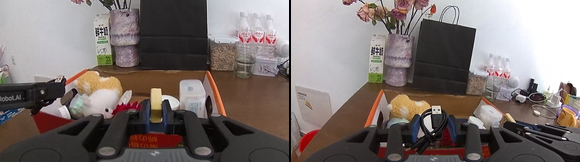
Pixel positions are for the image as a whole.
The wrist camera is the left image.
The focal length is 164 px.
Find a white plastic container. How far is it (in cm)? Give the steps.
Location: (192, 99)
Opposite edges: (179, 99), (205, 98)
Size in pixels = sqrt((205 - 179)^2 + (99 - 98)^2) = 26 px
Real size ≈ 4.1 cm
Distance from the camera = focal length * real size / size in pixels = 164 * 4.1 / 26 = 25.9 cm
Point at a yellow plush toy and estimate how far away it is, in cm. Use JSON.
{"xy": [98, 88], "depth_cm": 31.0}
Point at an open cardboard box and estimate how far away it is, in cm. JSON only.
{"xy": [168, 79], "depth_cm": 39.5}
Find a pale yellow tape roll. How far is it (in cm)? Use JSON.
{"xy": [156, 104], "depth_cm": 12.0}
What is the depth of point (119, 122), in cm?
8.0
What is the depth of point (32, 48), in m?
0.969
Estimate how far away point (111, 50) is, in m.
0.693
